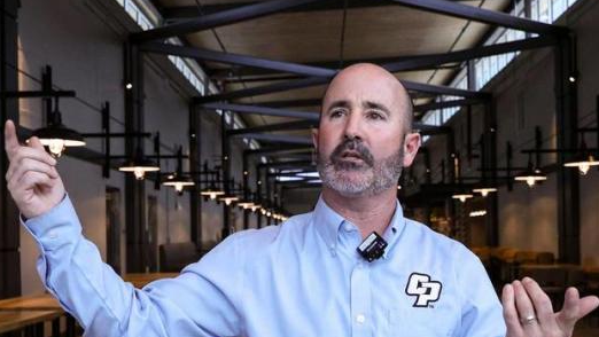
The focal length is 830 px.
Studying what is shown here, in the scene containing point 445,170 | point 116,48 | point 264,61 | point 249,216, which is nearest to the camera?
point 116,48

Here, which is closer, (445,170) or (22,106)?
(22,106)

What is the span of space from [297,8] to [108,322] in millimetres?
13419

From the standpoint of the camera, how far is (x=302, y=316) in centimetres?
136

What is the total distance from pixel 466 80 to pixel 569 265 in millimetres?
13391

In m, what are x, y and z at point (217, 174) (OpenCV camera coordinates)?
(-2.01, 0.16, 20.65)

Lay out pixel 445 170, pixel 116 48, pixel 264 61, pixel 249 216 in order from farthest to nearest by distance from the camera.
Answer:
pixel 249 216 > pixel 445 170 > pixel 264 61 > pixel 116 48

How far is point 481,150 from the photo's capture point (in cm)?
2356

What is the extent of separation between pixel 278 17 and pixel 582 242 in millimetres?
7929

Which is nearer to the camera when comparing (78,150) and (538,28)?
(78,150)

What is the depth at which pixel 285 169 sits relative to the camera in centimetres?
4840

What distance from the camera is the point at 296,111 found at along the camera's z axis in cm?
2523

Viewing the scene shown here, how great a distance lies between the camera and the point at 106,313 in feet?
4.09

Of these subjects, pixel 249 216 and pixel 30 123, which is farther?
pixel 249 216

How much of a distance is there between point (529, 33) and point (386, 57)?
18.8 feet

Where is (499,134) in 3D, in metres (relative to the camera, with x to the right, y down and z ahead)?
(5.49, -0.93, 22.37)

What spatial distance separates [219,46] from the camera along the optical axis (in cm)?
2151

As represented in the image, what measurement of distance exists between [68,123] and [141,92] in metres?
4.42

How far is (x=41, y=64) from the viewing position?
36.6 ft

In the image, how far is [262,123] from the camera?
37.2 m

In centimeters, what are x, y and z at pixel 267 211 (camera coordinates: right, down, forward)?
(-154, 213, 4111)

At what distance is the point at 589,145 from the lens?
14.9 m

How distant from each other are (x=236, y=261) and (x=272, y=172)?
4680 centimetres
